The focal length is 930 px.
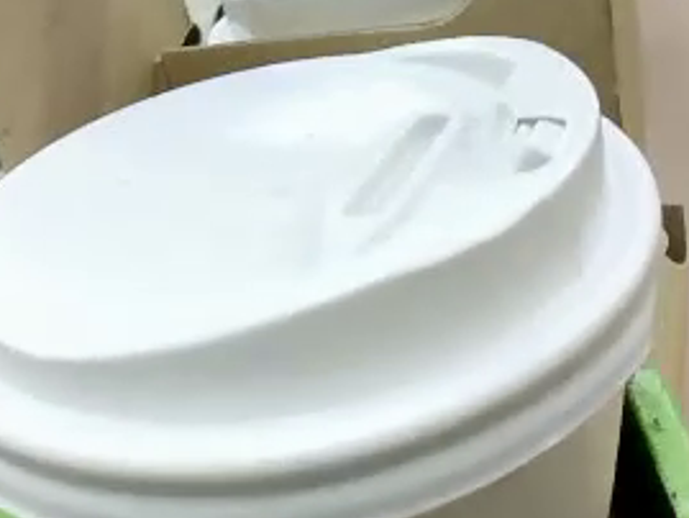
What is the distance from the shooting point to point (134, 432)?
0.244 ft

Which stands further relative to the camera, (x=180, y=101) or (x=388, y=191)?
(x=180, y=101)

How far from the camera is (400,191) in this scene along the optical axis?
0.085 metres

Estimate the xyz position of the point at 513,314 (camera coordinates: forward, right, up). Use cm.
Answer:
(7.7, 1.4, -0.5)

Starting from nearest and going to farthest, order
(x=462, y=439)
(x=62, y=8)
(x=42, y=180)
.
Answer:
(x=462, y=439)
(x=42, y=180)
(x=62, y=8)

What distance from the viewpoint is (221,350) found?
7.2 cm

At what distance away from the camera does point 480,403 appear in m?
0.073

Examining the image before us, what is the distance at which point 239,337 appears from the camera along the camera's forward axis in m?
0.071

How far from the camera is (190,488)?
7.3 cm

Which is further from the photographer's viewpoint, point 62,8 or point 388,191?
point 62,8

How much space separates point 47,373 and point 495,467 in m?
0.038

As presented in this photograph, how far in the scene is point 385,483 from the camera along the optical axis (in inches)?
2.88

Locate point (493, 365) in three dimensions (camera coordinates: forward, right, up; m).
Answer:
(0.075, 0.012, -0.009)

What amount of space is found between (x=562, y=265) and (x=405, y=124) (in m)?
0.026

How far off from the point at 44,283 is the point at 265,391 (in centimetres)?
2.6

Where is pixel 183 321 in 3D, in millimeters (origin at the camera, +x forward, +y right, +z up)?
(74, -13, -5)

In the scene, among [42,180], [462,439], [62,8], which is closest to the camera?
[462,439]

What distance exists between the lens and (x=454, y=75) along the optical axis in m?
0.107

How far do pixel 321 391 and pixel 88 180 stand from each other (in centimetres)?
4.3

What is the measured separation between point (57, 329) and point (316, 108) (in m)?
0.043

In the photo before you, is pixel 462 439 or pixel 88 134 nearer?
pixel 462 439

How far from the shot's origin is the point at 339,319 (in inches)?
2.83
